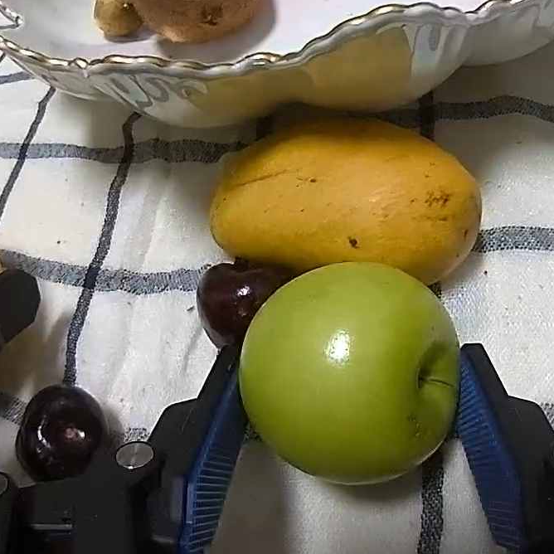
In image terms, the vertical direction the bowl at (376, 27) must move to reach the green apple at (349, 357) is down.
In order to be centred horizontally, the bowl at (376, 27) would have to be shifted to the left.
